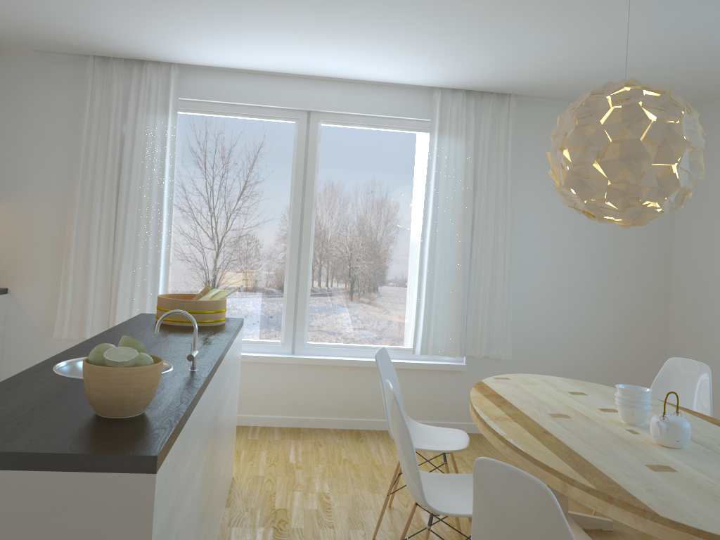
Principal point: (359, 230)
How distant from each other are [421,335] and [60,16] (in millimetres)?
3284

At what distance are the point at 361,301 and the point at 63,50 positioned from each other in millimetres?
2890

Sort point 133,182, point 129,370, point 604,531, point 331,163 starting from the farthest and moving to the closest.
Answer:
point 331,163 → point 133,182 → point 604,531 → point 129,370

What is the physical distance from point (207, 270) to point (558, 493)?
2.93 m

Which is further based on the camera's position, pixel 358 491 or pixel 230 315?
pixel 230 315

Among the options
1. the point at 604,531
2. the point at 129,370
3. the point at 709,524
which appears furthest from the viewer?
the point at 604,531

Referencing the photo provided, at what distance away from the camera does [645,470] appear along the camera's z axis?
2.15 metres

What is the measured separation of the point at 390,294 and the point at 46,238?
2.64m

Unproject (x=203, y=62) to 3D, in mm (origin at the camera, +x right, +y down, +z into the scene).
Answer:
(-1151, -1240, 4580)

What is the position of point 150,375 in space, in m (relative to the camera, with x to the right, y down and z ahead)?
(-0.55, 0.38, 1.64)

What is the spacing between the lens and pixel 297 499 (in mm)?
3467

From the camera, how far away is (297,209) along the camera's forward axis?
4.88m

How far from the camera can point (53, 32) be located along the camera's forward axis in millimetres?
4102

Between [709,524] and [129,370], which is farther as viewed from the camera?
[709,524]

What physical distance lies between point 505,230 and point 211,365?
3.15 metres

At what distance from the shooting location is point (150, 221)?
181 inches

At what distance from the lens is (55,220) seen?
4.63 metres

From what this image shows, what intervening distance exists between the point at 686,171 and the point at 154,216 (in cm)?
358

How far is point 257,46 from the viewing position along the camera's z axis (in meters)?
4.11

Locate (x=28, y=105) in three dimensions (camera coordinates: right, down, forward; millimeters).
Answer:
(-2463, -928, 4623)

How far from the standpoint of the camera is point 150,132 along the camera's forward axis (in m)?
4.63

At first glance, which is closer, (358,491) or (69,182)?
(358,491)

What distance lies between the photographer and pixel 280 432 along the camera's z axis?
4656 mm
